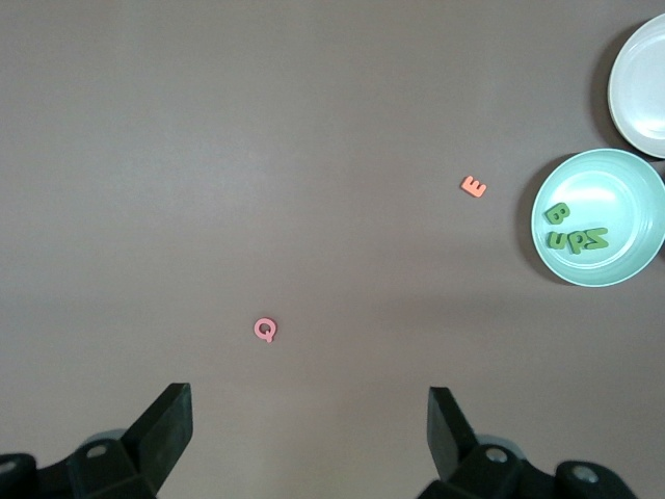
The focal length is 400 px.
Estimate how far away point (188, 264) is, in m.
0.613
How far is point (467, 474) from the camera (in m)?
0.097
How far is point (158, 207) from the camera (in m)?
0.603
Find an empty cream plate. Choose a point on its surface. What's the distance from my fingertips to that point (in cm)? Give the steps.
Where the fingertips would meet: pixel (310, 406), depth ≈ 16.4 cm
Empty cream plate: pixel (643, 83), depth ≈ 57.1 cm
Ahead = object depth - fingertip depth = 57.1 - 16.4 = 40.7 cm
Right of the fingertips ≈ 45.0 cm
Down from the fingertips ≈ -30.5 cm
Distance = √(ahead² + right² + down²) = √(40.7² + 45.0² + (-30.5)²) = 67.9 cm
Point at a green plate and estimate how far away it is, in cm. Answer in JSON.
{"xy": [612, 197], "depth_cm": 59.1}
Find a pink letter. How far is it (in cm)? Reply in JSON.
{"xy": [265, 331], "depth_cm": 62.3}
